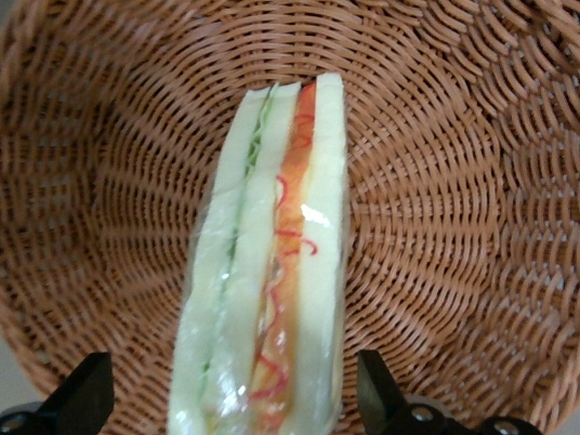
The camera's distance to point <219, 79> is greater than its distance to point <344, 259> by 2.2 inches.
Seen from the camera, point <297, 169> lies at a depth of 6.2 inches.
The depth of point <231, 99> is 8.6 inches.
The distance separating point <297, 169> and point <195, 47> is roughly 4.0 inches.
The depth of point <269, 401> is 4.7 inches.
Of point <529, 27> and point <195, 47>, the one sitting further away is point <195, 47>.
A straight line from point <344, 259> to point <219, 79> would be 4.6 inches long.
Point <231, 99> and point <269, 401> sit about 6.0 inches from each other.
